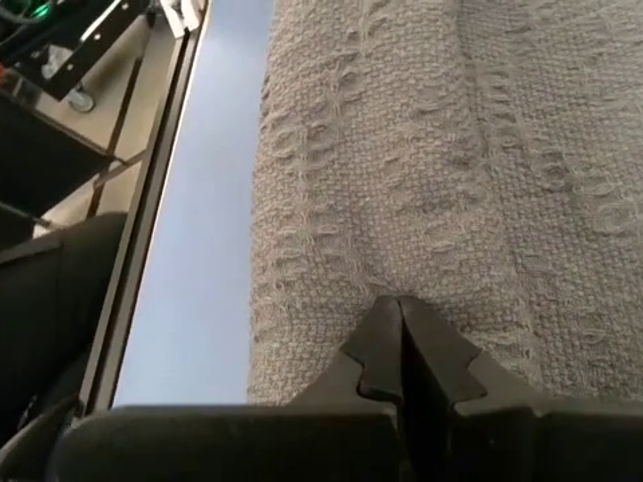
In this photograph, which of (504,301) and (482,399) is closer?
(482,399)

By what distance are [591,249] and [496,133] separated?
43 mm

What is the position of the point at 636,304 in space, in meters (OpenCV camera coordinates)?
(0.071, 0.014, 0.092)

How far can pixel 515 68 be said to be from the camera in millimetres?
132

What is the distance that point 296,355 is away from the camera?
4.06 inches

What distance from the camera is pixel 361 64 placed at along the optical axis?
12.6cm

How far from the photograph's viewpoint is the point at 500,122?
0.408ft

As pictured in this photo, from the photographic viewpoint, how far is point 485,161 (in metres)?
0.12

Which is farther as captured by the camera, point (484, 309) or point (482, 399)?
point (484, 309)

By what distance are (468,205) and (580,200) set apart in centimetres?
3.0

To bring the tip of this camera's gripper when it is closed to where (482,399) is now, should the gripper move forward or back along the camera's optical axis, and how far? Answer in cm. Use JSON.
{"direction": "back", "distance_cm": 5.0}

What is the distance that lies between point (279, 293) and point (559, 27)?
0.393 feet

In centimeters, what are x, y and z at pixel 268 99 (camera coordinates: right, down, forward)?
(-1.6, -4.3, 13.3)

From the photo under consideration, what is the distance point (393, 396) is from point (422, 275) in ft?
0.16

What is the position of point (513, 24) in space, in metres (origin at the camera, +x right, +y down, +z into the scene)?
(0.063, -0.071, 0.138)

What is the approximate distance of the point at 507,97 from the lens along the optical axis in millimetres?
128

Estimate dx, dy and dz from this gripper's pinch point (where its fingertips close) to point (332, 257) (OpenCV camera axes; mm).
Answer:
(-15, -15, 1)

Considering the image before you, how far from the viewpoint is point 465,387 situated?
0.202 ft

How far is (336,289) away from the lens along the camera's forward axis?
10.6 centimetres

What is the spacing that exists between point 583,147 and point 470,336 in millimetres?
62

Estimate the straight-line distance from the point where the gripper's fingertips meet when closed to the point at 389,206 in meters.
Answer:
0.03

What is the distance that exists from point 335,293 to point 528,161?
0.215 feet

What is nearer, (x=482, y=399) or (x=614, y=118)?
(x=482, y=399)

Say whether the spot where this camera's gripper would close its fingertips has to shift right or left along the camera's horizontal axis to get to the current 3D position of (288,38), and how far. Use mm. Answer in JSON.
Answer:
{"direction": "left", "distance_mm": 28}

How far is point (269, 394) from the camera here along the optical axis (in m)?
0.10
